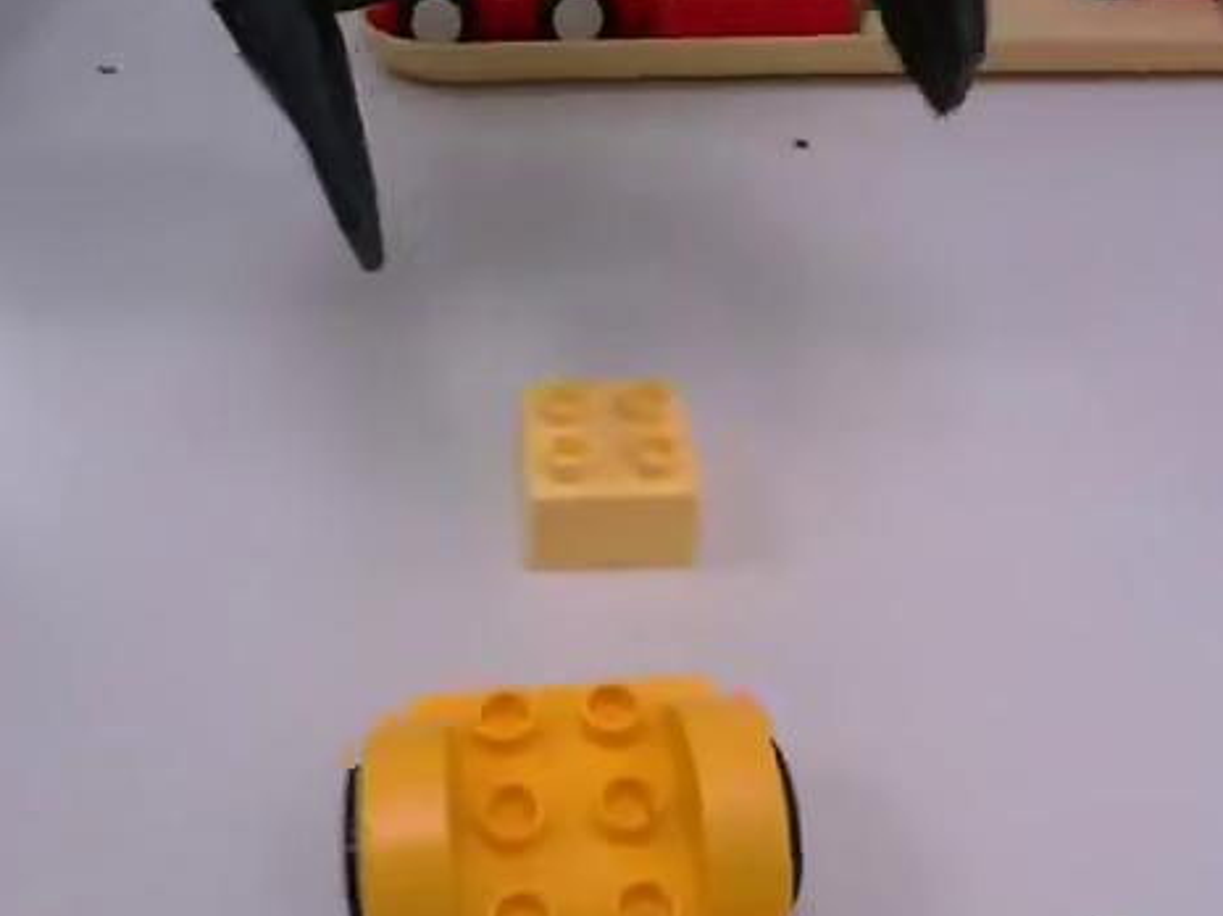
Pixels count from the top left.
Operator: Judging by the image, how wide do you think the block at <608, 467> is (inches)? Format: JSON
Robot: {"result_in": 1.3}
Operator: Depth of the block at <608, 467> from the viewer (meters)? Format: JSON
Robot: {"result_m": 0.192}
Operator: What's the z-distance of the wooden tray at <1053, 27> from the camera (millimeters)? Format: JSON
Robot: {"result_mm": 386}
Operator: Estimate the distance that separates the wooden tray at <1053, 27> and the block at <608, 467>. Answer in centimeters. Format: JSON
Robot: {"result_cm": 32.6}
